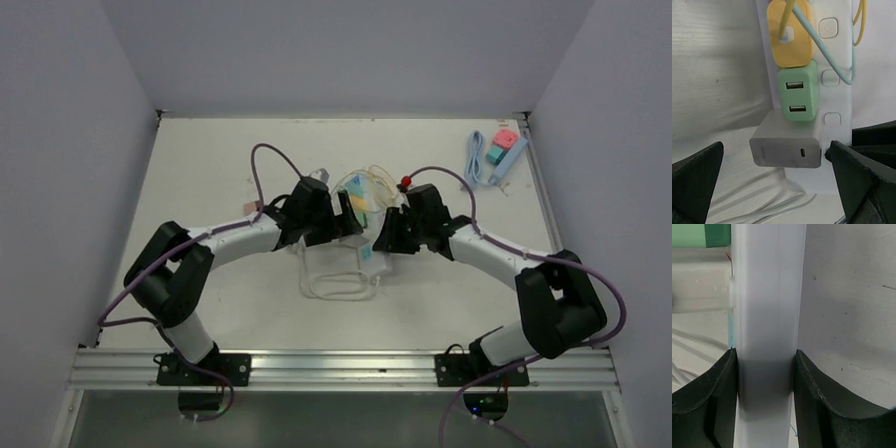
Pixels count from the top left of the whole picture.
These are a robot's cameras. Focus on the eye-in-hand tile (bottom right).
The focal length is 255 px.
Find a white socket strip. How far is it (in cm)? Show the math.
Location: (767, 283)
Edges: (733, 310), (798, 314)
Apparent size = √((798 − 733)² + (314 − 310)²) = 65 px
True size ≈ 3.1 cm
Depth = focal length × true size ÷ apparent size = 255 × 3.1 ÷ 65 = 12.2 cm
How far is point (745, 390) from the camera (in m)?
0.13
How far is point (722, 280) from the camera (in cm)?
12.7
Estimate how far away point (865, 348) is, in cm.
17.0
